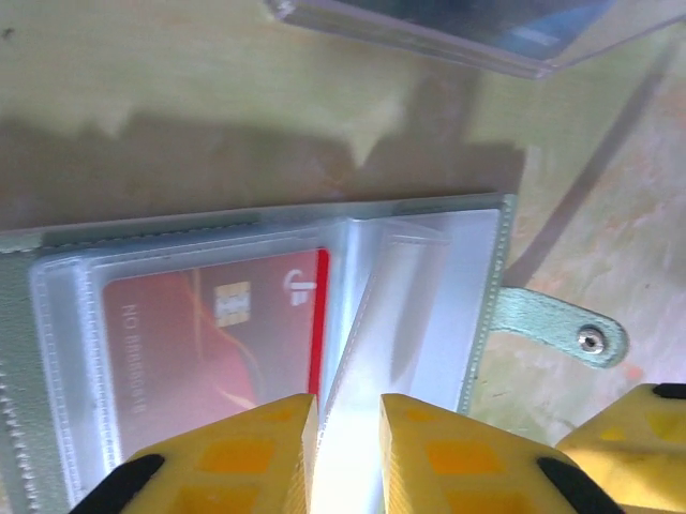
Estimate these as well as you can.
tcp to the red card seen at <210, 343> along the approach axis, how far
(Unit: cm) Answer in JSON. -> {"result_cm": 0.9}
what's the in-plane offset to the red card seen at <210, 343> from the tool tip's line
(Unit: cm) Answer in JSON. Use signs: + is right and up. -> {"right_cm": -3.3, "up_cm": 0.5}
